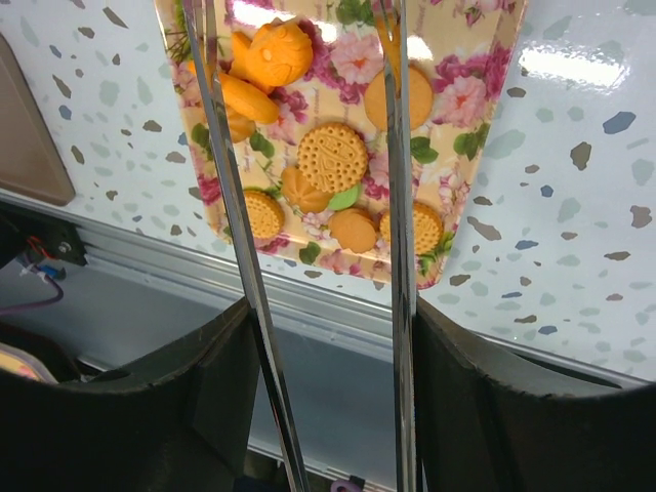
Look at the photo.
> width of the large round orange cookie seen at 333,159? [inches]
About 1.8 inches.
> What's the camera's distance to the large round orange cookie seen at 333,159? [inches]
About 10.9 inches.
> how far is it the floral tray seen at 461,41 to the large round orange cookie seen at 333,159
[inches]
About 4.1 inches.
